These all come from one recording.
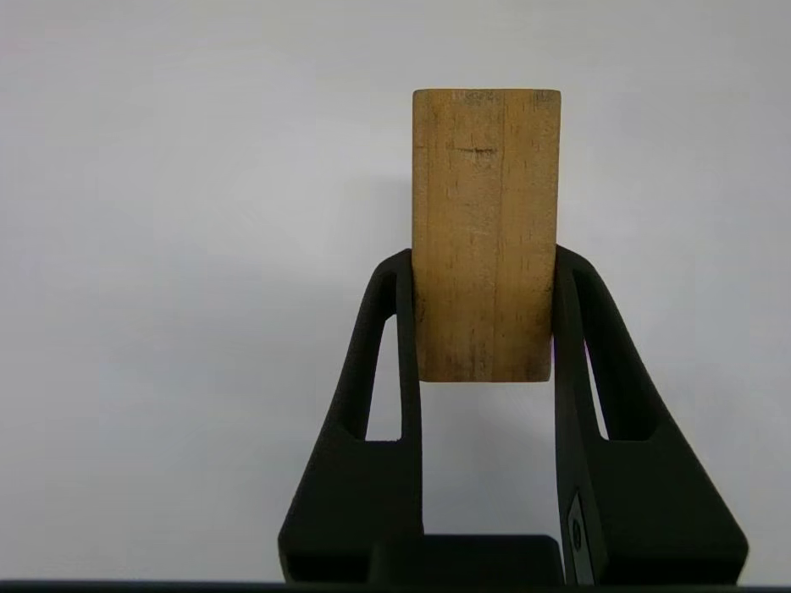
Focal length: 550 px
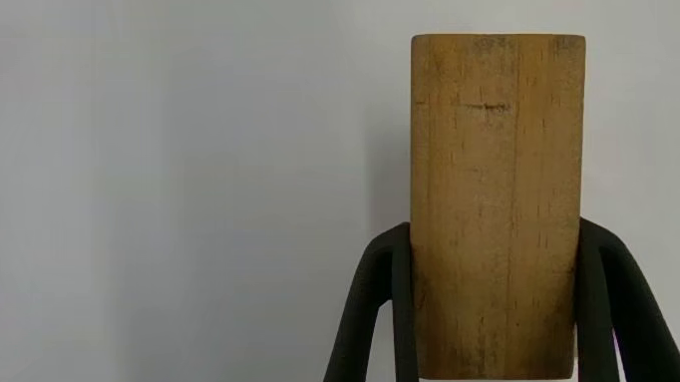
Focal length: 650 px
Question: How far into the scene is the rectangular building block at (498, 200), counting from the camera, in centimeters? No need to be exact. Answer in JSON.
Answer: {"value_cm": 12}

